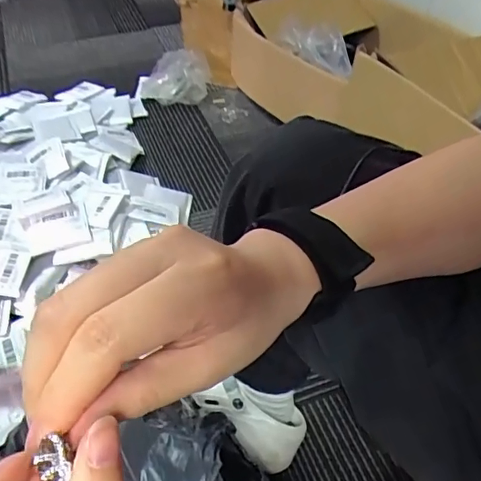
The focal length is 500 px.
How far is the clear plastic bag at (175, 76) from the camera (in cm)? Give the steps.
Edges: (143, 81), (210, 81)
Physical size ≈ 19.2 cm
Size in pixels = 210 - 143 = 67 px
Depth = focal length × physical size / size in pixels = 500 × 19.2 / 67 = 143.3 cm
